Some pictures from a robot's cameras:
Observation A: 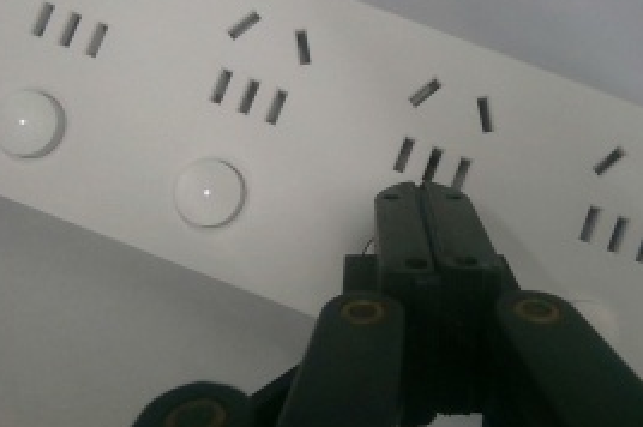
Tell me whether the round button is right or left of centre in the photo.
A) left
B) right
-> A
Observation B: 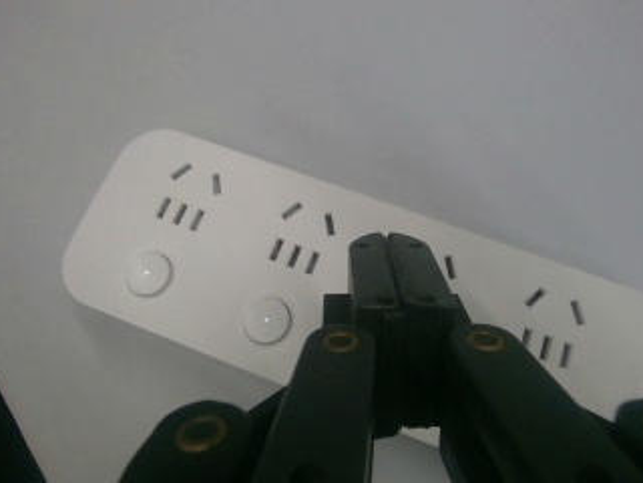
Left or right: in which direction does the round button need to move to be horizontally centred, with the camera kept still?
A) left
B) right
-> B
